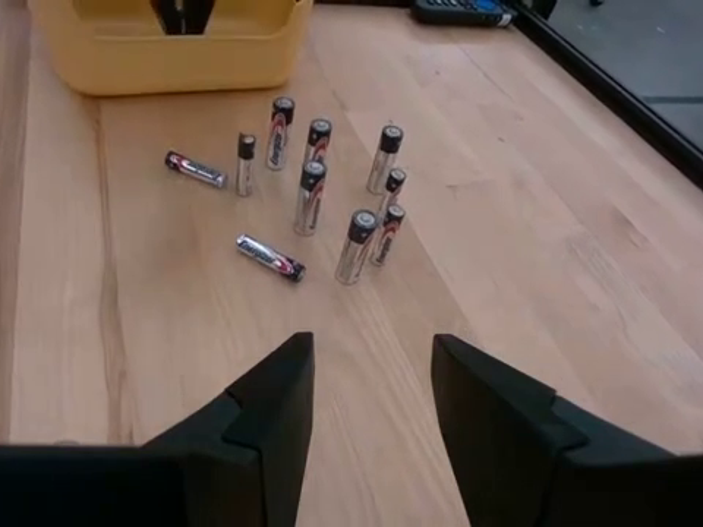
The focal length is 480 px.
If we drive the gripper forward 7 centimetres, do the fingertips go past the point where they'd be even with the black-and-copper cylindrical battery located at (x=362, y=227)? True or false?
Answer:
False.
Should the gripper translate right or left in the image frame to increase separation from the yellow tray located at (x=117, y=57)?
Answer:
Right.
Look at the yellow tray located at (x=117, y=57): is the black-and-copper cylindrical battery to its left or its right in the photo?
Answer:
Right.
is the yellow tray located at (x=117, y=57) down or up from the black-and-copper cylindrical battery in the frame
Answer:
Up.
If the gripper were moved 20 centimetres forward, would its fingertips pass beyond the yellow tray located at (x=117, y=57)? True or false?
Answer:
False.
